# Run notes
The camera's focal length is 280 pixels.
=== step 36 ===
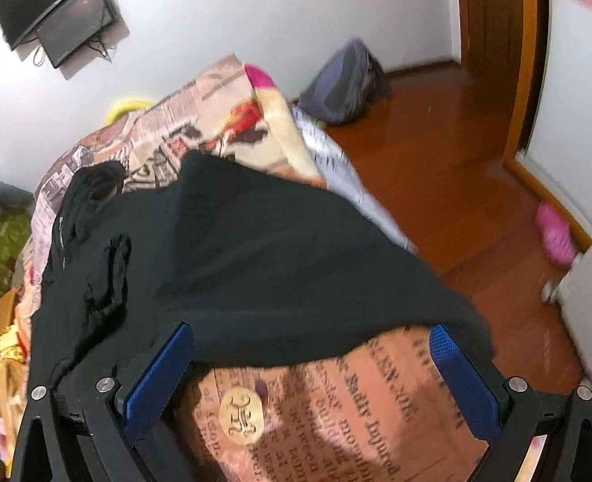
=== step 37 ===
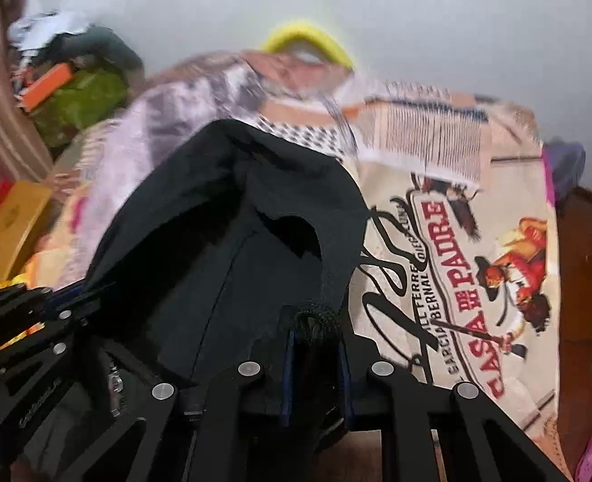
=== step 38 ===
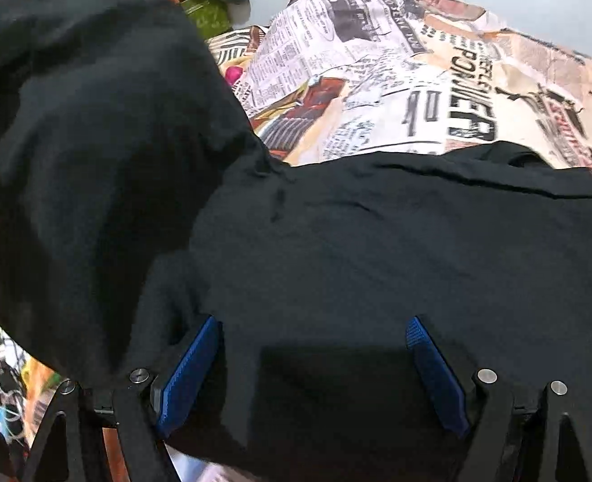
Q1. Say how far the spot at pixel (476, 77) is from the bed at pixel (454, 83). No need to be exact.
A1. 163 mm

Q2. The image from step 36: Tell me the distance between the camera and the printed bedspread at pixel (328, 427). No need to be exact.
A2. 137 mm

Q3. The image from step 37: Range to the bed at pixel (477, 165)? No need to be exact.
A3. 352 mm

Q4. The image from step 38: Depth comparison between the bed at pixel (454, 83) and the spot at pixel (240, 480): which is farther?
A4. The bed at pixel (454, 83)

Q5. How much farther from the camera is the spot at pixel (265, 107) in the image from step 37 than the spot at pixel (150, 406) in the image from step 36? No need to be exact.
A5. 335 mm

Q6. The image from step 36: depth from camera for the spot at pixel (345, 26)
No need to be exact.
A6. 1173 mm

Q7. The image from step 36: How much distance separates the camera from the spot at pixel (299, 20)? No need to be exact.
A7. 1102 mm

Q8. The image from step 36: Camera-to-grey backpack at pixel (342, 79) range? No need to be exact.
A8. 1145 mm

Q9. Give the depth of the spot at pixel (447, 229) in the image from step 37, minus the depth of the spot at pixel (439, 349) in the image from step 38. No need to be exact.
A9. 246 mm

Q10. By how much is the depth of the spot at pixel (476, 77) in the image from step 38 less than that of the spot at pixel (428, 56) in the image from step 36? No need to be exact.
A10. 1104 mm

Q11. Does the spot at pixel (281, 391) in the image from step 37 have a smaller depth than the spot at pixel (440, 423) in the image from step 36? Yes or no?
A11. Yes

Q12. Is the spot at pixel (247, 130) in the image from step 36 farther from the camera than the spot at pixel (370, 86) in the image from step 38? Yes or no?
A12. Yes

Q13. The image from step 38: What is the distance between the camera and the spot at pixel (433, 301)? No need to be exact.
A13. 117 mm

